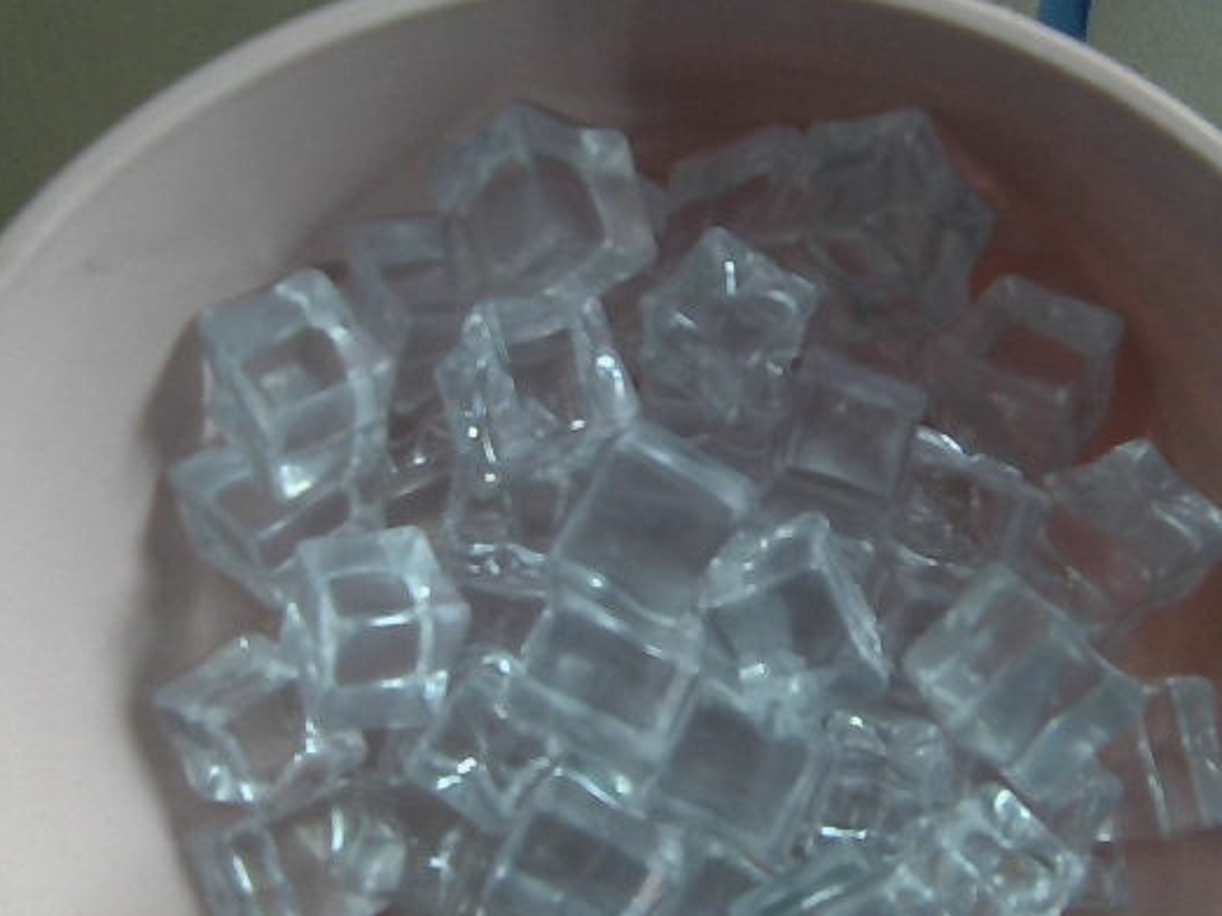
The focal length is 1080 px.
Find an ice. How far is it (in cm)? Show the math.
Position in the image: (302, 382)
Opposite edges: (261, 292), (338, 478)
Size in pixels = √((338 − 261)² + (478 − 292)²) = 201 px
Physical size ≈ 2.9 cm
Distance from the camera = focal length × physical size ÷ size in pixels = 1080 × 2.9 ÷ 201 = 15.6 cm
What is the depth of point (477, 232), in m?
0.151
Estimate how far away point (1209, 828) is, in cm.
17.3
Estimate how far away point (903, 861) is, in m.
0.159
